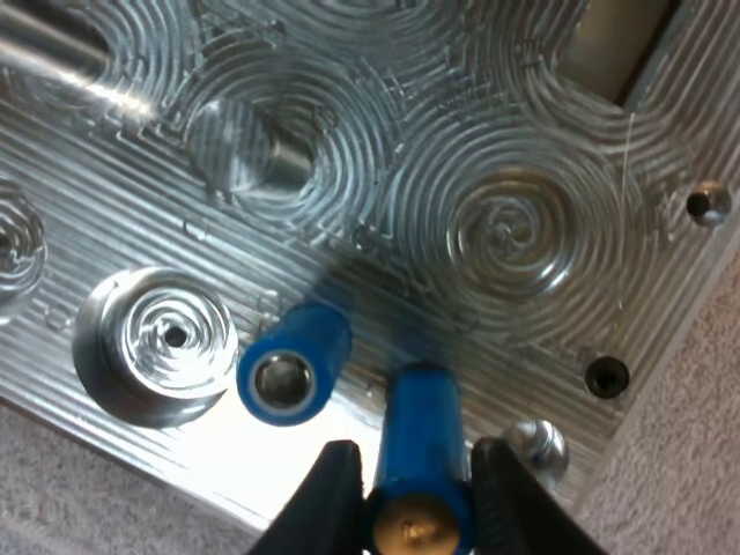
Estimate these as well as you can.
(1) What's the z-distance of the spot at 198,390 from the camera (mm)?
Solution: 178 millimetres.
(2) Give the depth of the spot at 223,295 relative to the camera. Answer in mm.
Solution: 173 millimetres.
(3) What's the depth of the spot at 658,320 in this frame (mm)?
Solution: 173 millimetres.
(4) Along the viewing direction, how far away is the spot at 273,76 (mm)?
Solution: 166 millimetres.
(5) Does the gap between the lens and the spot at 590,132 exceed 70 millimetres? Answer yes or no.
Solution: Yes.
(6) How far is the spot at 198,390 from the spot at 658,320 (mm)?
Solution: 115 millimetres.
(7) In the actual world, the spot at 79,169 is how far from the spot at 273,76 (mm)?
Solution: 52 millimetres.
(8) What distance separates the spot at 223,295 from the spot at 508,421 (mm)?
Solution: 77 millimetres.
